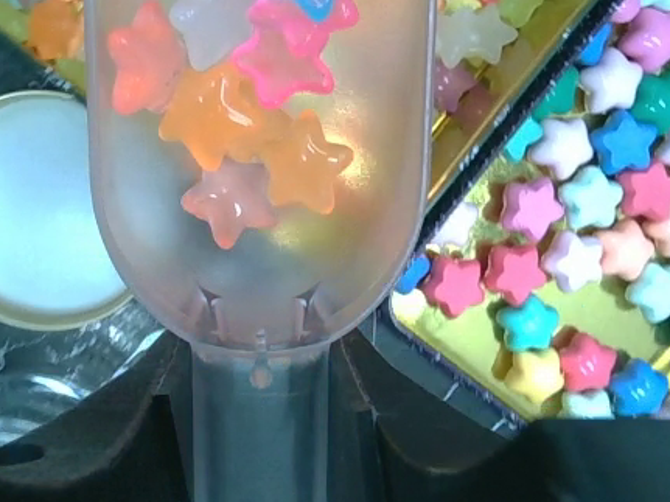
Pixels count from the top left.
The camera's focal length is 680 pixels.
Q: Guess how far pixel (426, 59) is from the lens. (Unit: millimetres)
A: Pixel (426, 59) is at a depth of 114 mm.
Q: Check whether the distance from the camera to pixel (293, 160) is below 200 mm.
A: Yes
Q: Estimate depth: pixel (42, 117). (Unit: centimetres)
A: Seen from the camera, pixel (42, 117) lies at a depth of 23.0 cm.
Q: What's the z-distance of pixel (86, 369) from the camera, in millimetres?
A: In camera coordinates, pixel (86, 369) has a depth of 254 mm.
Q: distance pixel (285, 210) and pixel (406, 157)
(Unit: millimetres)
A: The estimated distance from pixel (406, 157) to pixel (285, 210) is 24 mm.
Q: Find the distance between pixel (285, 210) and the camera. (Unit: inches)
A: From where the picture was taken, pixel (285, 210) is about 4.1 in away.
